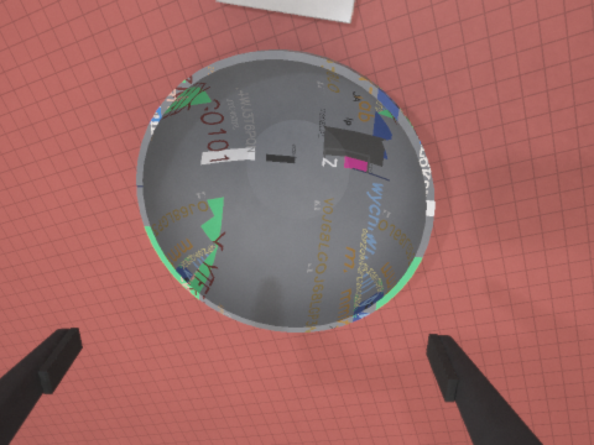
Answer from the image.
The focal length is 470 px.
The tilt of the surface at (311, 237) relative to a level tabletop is 33 deg.
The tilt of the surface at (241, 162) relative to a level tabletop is 30 deg.
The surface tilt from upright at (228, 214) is 50 deg.
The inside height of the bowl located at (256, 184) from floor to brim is 5 centimetres.
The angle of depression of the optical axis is 63 deg.
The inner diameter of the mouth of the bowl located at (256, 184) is 13 centimetres.
